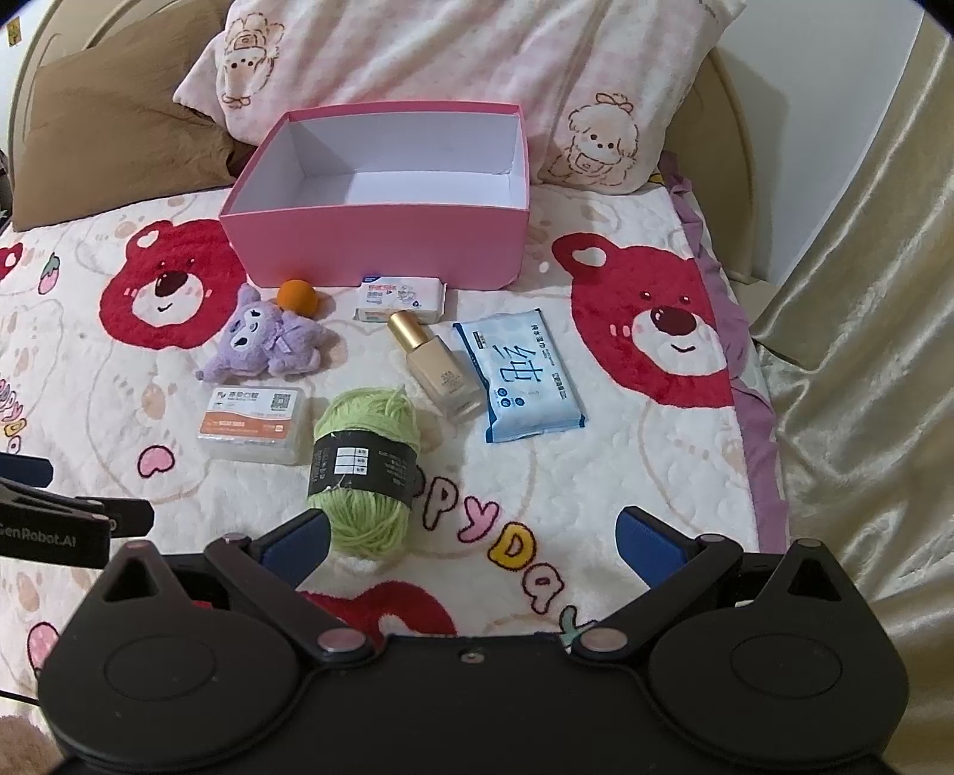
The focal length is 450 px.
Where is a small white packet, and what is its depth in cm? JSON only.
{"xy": [401, 297], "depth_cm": 41.0}
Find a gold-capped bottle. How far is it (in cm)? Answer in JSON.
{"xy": [439, 373], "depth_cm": 36.8}
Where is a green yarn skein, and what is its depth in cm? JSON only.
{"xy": [367, 471], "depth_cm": 27.7}
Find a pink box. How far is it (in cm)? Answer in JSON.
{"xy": [382, 239], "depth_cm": 37.3}
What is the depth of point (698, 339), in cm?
41.3
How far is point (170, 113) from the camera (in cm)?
41.7
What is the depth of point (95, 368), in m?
0.369
